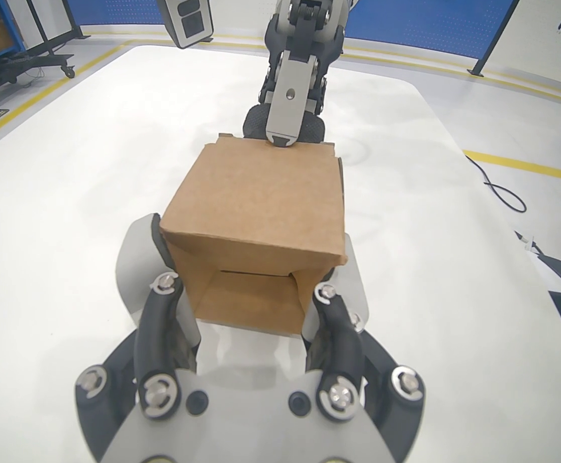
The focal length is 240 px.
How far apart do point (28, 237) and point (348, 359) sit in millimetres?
251

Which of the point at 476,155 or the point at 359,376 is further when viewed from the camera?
the point at 476,155

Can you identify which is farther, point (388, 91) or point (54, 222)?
point (388, 91)

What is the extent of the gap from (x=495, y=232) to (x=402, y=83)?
392 mm

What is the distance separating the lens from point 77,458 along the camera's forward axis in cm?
9.8

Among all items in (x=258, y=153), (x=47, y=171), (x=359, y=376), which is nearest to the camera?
(x=359, y=376)

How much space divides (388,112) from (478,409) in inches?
15.76

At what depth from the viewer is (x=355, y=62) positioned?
241.1cm

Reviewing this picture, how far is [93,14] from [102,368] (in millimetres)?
3852

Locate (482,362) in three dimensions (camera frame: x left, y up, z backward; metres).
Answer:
(-0.139, -0.090, -0.170)

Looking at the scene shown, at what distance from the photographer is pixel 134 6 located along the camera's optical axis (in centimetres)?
221.4

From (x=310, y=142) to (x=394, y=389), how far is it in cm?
15.6

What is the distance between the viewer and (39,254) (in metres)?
0.161

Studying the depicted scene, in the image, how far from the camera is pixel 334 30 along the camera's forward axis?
0.150 metres

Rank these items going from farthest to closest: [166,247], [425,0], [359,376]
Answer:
[425,0], [166,247], [359,376]

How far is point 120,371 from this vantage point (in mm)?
69

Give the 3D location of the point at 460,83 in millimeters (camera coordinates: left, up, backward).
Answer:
(-1701, 1390, -2343)

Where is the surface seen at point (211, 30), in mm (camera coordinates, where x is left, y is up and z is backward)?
(55, 164, -185)

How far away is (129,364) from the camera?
72 millimetres

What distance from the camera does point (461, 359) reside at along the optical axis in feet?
0.554

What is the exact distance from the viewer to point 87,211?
7.63 inches

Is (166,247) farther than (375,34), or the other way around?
(375,34)

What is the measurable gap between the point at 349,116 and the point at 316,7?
0.842 ft
